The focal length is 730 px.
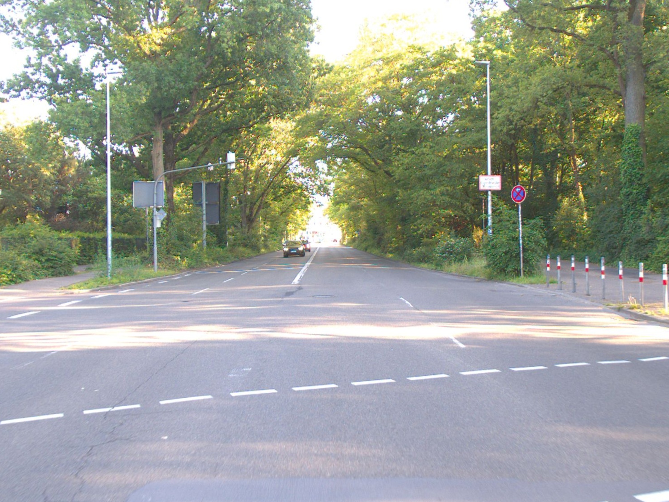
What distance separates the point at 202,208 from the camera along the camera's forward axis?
4995 cm

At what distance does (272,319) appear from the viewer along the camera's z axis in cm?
1443

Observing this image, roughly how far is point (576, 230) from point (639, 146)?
10.7 m

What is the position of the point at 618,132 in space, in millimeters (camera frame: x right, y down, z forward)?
(14790, -5852, 37638)

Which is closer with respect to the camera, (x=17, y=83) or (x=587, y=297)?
(x=587, y=297)

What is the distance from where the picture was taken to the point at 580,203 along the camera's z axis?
4373 centimetres

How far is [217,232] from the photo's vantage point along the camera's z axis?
2354 inches

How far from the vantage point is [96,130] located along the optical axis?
34.9m

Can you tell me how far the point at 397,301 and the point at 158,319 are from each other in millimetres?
5765

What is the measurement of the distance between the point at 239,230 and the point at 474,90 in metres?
33.6

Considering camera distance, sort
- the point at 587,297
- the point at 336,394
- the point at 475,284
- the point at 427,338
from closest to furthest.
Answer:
1. the point at 336,394
2. the point at 427,338
3. the point at 587,297
4. the point at 475,284

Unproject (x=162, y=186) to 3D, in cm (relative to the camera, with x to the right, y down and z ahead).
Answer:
(-869, -313, 3670)

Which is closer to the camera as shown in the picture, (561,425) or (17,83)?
(561,425)

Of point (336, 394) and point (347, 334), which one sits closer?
point (336, 394)

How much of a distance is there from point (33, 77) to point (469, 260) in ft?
92.0

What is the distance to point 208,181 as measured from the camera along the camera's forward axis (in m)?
54.2

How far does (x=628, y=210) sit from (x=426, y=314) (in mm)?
19708

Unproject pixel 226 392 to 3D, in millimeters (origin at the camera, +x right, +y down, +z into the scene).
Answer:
(-1124, 1414, 7616)

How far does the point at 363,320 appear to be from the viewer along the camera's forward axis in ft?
46.5

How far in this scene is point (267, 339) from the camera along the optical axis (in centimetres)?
1170

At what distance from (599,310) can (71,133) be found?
25435mm

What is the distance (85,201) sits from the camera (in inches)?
2420

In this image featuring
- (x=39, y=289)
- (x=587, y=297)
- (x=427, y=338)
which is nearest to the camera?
(x=427, y=338)
